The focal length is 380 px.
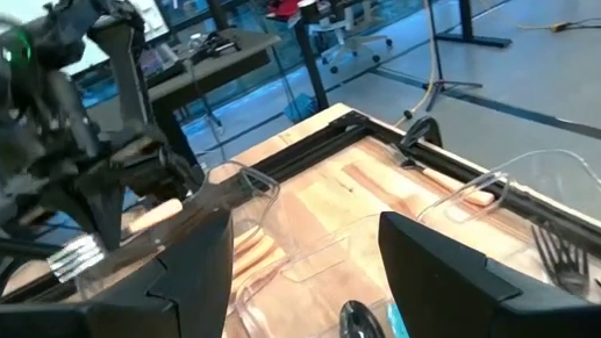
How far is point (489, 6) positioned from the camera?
3580mm

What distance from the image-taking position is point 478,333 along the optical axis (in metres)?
0.066

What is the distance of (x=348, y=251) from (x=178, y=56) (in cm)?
84.5

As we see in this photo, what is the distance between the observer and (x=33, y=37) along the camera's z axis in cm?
36.8

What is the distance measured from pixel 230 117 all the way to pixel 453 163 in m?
2.995

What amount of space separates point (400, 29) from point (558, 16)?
1.345 metres

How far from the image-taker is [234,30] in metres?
1.206

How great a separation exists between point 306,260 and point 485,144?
181.7 centimetres

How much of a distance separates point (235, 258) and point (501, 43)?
3.080 metres

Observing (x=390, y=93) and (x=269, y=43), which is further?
(x=390, y=93)

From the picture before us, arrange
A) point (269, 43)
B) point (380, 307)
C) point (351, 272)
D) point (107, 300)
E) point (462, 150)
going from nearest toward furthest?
1. point (107, 300)
2. point (380, 307)
3. point (351, 272)
4. point (269, 43)
5. point (462, 150)

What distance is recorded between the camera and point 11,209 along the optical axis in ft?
1.162

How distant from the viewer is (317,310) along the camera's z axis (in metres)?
0.429

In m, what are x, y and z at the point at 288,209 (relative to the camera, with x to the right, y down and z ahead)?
(-0.019, 0.064, 0.600)

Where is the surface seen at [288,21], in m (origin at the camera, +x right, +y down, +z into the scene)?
(-0.077, -0.946, 2.382)

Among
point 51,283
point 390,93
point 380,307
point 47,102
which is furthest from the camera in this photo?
point 390,93

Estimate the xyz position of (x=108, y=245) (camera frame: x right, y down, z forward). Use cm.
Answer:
(-18.7, 7.5, 35.8)

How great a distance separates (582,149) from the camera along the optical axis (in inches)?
69.56

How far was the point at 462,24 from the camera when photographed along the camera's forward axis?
3.161 meters

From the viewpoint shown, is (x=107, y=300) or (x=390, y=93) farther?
(x=390, y=93)

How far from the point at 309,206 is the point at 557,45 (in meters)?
2.829

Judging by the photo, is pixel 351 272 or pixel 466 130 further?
pixel 466 130

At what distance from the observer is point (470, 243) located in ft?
1.443
